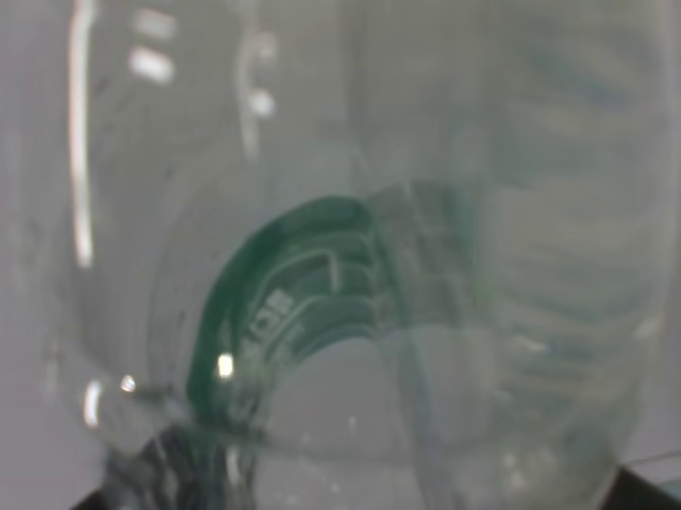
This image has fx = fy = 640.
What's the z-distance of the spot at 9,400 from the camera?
274 millimetres
